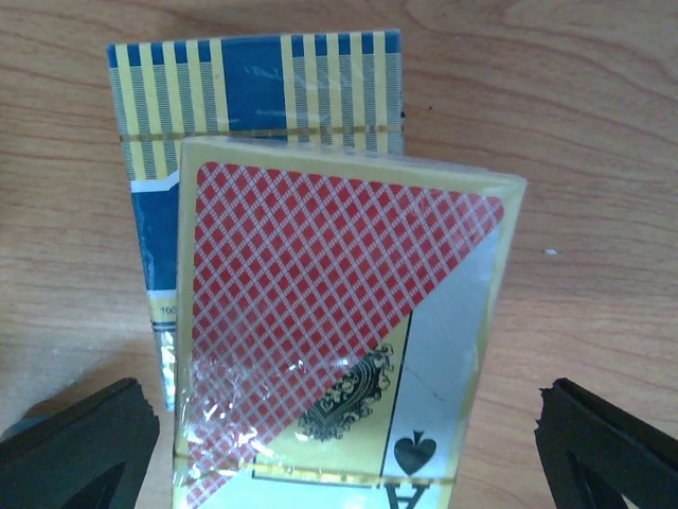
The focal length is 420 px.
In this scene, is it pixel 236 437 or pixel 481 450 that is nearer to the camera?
pixel 236 437

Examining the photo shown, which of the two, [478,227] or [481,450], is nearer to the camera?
[478,227]

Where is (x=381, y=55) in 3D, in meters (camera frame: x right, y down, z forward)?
(0.009, -0.044, 0.091)

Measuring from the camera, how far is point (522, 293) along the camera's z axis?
0.127m

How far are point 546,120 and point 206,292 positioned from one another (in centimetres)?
10.2

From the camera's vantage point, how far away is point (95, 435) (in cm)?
7.3

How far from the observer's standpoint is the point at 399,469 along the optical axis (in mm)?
92

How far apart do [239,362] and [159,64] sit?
6.7cm

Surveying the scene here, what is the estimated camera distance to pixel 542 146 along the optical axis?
11.7 centimetres

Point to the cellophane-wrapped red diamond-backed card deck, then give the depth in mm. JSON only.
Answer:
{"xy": [339, 318], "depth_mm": 82}

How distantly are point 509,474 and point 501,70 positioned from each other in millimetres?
131

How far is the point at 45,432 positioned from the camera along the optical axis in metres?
0.067

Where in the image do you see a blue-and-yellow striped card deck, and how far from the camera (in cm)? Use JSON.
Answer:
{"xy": [253, 106], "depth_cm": 9.2}

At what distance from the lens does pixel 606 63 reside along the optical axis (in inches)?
4.44

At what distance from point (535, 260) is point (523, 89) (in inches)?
1.94

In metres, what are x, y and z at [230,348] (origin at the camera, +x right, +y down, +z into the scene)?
(-0.022, 0.019, 0.084)

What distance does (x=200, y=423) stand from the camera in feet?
0.289

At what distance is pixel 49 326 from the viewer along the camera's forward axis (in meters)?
0.124

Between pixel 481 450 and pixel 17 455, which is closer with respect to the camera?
pixel 17 455
